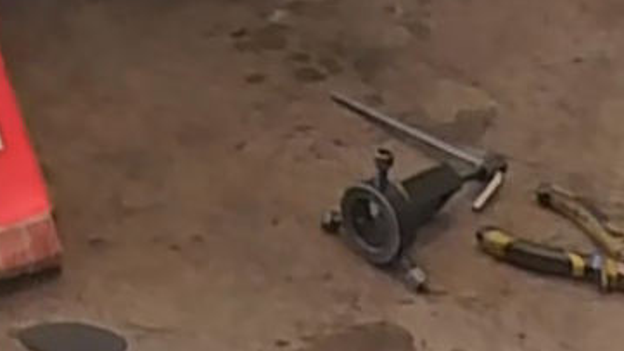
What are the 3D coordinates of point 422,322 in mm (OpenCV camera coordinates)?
(71, 94, 746)

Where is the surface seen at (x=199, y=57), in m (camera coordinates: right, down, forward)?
(-0.102, -0.107, 1.062)

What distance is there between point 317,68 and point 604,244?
0.35 m

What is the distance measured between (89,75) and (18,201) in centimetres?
27.2

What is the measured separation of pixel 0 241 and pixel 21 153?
0.313 ft

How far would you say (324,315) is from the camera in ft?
2.47

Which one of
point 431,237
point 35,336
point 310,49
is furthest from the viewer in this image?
point 310,49

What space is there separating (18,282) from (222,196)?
0.546ft

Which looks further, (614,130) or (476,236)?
(614,130)

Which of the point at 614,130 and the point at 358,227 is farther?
the point at 614,130

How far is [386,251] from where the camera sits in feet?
2.56

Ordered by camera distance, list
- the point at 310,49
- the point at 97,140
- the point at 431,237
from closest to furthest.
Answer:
the point at 431,237 < the point at 97,140 < the point at 310,49

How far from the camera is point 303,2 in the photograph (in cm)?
118.4

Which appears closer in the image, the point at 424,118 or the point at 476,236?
the point at 476,236

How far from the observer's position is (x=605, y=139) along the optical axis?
3.053 feet

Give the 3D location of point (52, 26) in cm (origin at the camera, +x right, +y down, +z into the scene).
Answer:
(-24.5, -14.1, 111.0)

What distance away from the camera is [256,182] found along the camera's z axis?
89.5 cm

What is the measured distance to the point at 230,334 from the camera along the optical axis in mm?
738

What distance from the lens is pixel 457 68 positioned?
1039 mm

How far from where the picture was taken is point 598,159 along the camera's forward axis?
90.5 centimetres

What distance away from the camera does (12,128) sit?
0.84m

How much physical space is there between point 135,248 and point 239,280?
0.272 ft

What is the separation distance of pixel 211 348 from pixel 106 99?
1.085 feet
